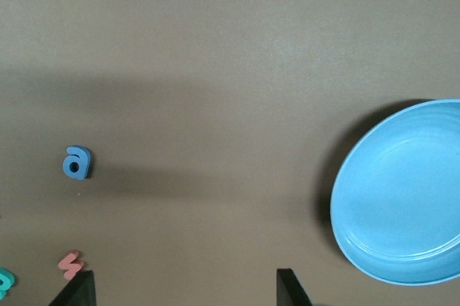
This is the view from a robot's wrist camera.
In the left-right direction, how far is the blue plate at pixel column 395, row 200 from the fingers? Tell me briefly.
8 in right, more or less.
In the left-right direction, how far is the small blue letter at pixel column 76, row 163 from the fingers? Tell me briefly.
5 in left, more or less.
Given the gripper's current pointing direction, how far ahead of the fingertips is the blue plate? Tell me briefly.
6 in forward.
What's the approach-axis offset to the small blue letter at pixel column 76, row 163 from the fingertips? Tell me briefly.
Approx. 6 in.
